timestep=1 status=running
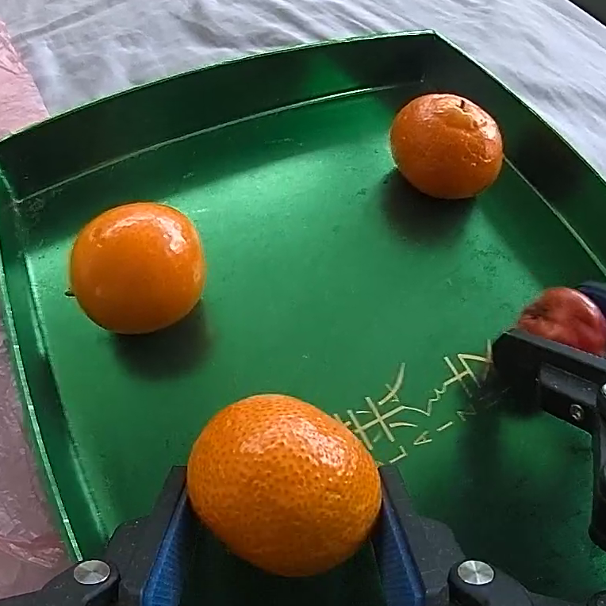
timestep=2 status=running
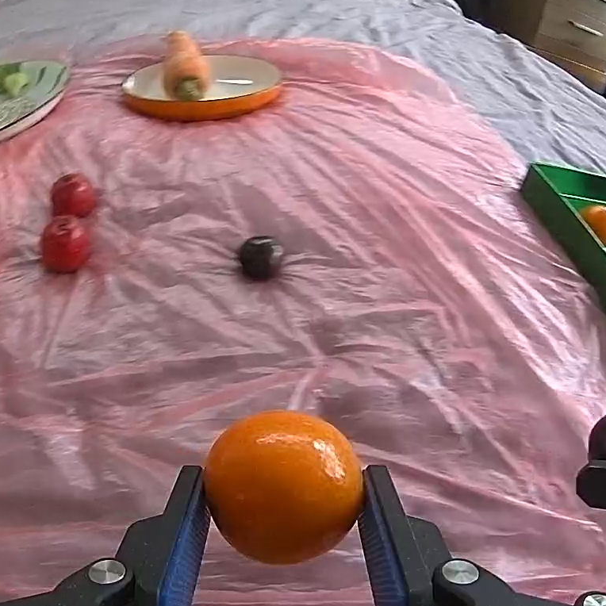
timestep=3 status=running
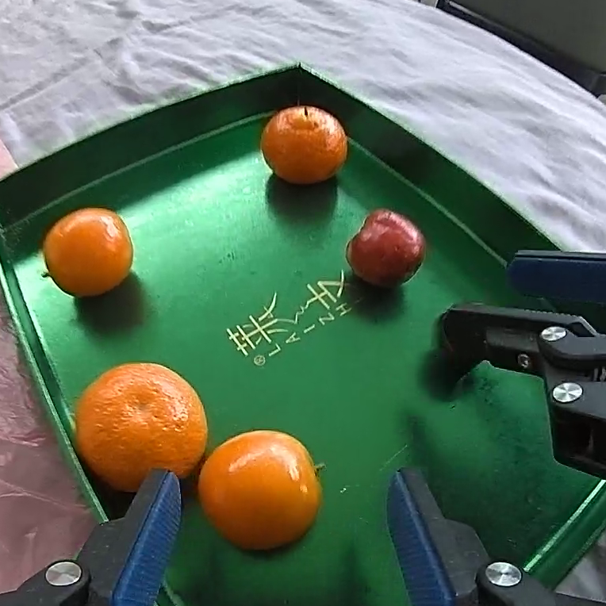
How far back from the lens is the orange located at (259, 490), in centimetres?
14.0

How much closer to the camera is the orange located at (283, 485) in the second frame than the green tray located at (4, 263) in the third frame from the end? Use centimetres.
3.2

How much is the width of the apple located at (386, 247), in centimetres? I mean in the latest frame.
3.0

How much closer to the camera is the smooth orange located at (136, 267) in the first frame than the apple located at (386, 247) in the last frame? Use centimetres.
7.0

